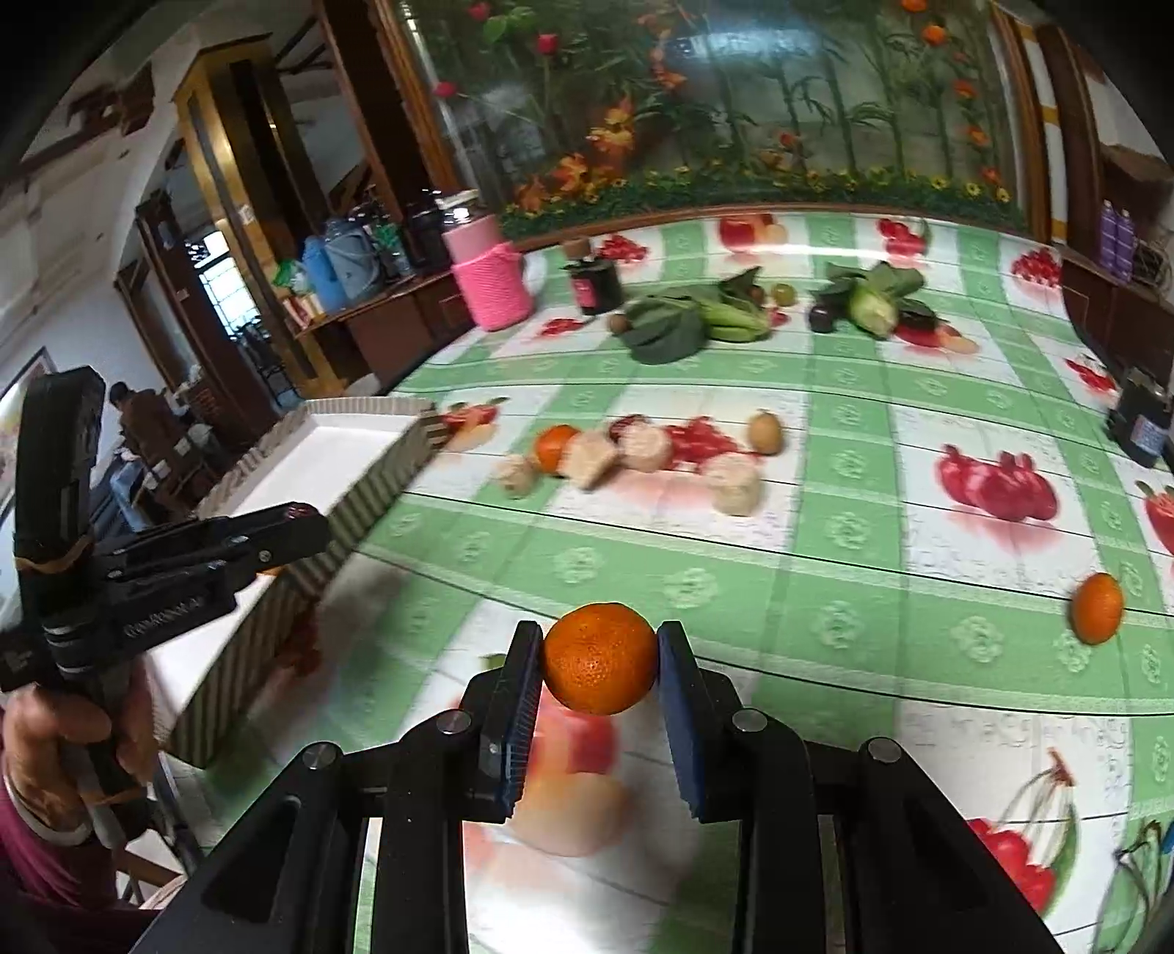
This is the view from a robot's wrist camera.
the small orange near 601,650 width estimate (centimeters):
2.9
